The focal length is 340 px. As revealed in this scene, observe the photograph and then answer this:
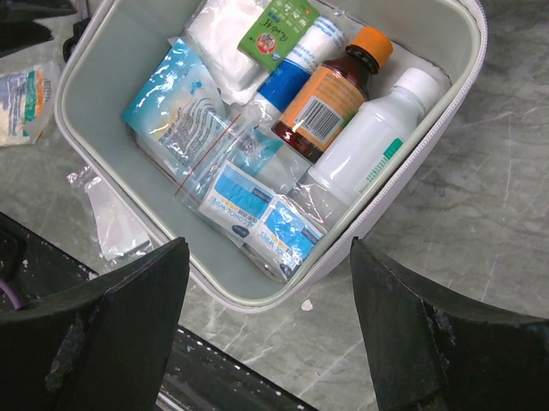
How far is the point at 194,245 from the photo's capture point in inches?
9.26

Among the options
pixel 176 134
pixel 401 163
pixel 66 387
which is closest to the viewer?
pixel 66 387

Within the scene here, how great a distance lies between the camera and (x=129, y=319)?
9.2cm

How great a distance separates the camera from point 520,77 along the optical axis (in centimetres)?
23.7

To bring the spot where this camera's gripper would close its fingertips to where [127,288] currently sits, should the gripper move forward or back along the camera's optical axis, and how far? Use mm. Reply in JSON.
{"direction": "back", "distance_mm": 58}

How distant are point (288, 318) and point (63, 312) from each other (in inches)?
9.10

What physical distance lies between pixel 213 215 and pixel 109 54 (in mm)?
161

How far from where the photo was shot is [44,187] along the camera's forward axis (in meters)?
0.390

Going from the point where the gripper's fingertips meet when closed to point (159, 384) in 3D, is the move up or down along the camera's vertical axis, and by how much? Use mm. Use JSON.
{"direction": "down", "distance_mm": 44}

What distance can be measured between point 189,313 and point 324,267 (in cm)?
17.2

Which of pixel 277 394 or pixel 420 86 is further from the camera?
pixel 277 394

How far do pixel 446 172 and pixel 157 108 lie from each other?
0.254 m

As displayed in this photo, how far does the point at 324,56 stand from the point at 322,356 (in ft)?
0.768

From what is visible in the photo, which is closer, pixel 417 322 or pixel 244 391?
pixel 417 322

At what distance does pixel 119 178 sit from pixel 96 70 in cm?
10.3

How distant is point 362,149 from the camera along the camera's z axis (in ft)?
0.726

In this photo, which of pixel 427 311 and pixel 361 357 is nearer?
pixel 427 311

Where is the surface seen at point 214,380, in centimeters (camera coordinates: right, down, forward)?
(-6.0, 15.8, 29.9)

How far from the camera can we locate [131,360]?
0.304 feet

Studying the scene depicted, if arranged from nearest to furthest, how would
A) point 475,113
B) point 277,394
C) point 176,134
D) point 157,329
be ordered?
point 157,329
point 475,113
point 277,394
point 176,134

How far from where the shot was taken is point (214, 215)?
0.900 feet

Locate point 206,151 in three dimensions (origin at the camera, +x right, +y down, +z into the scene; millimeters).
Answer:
(-64, -44, 290)

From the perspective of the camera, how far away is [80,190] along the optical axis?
1.194ft

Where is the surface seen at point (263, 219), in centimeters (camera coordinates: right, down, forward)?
(-1.3, 1.2, 26.5)

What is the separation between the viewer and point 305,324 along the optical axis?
276mm

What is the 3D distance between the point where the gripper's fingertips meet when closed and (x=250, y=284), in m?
0.095

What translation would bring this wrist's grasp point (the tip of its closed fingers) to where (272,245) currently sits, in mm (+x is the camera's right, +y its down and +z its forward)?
(-1, 14, 114)
